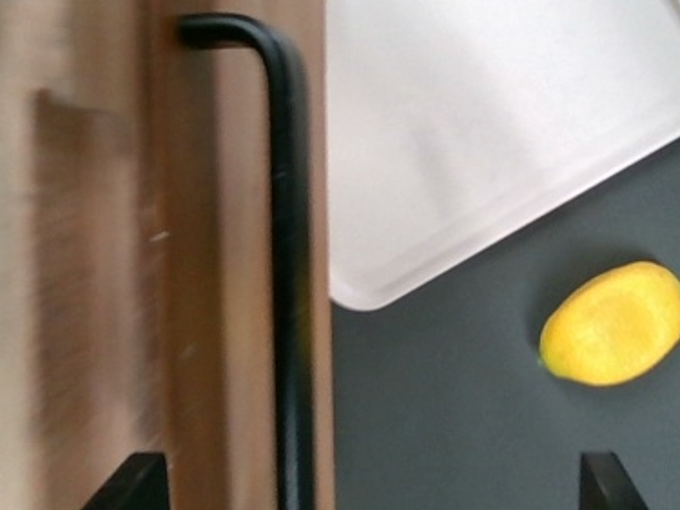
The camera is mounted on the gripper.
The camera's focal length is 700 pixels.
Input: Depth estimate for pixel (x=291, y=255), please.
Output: 6.6 inches.
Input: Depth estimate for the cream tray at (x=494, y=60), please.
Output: 15.9 inches.
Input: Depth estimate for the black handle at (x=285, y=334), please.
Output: 6.6 inches.
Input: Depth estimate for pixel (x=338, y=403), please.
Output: 18.6 inches.
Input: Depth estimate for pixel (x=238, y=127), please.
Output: 8.1 inches.
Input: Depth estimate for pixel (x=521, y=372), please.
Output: 16.6 inches.
